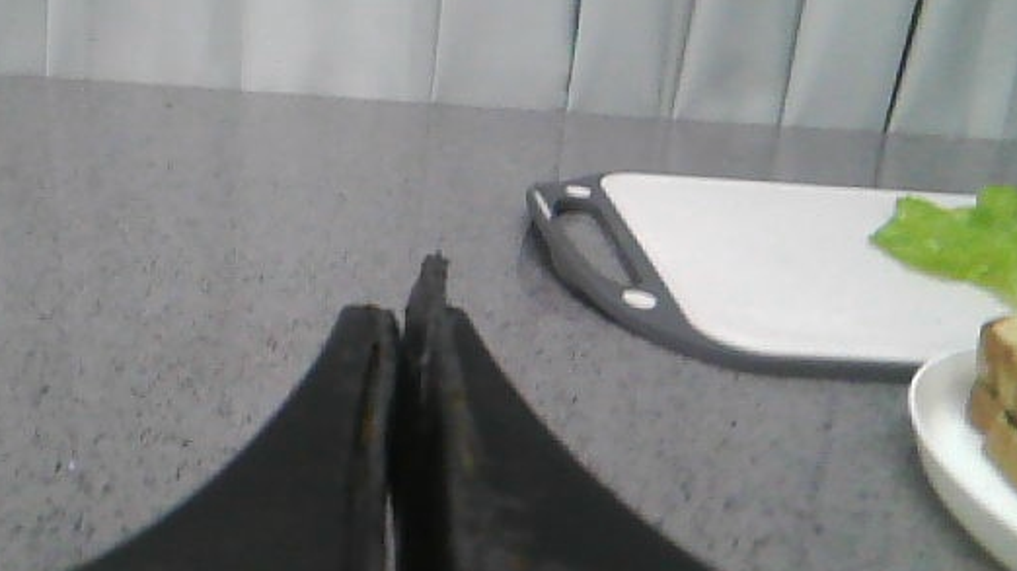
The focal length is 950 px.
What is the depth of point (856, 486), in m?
0.328
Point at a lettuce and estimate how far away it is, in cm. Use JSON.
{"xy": [980, 244], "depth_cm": 50.7}
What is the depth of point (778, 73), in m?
0.822
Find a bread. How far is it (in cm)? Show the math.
Position in the image: (1002, 396)
Endpoints: (1001, 320), (1001, 470)
Size in the image = 470 − 320 = 150 px
Real size ≈ 5.7 cm
Distance from the camera = focal length × real size / size in the image = 950 × 5.7 / 150 = 36.1 cm
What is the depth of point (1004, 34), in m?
0.813
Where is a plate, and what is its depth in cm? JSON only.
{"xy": [963, 474], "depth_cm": 30.5}
